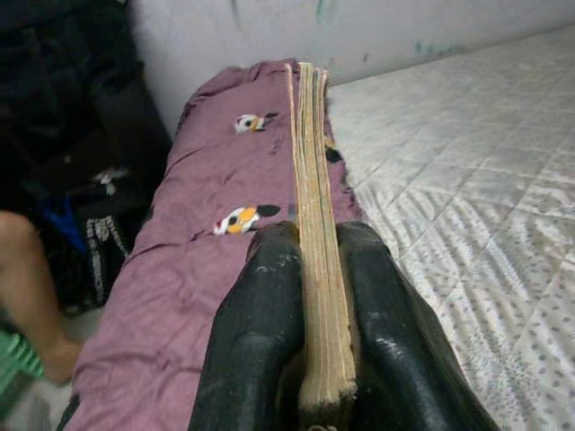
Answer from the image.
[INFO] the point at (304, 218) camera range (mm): 88
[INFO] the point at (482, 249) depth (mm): 554
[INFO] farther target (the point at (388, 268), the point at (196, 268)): point at (196, 268)
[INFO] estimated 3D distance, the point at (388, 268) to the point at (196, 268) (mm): 622
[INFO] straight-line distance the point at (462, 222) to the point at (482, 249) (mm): 71
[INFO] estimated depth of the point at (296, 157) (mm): 108
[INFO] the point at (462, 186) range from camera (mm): 688
